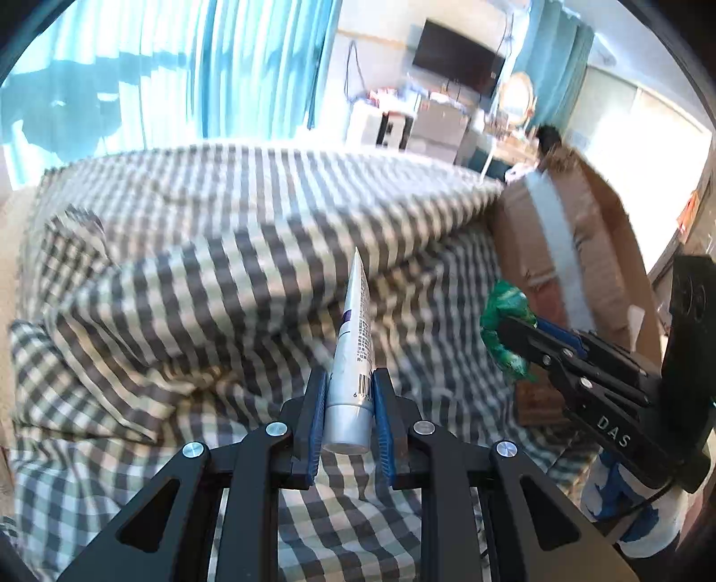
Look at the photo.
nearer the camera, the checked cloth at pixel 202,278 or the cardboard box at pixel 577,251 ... the checked cloth
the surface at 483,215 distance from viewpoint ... 29cm
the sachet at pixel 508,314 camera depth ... 16cm
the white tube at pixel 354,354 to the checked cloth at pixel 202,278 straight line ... 9cm
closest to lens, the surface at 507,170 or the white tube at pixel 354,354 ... the white tube at pixel 354,354
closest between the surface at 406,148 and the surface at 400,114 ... the surface at 400,114
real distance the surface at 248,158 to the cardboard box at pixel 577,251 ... 38cm
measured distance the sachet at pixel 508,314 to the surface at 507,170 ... 201cm
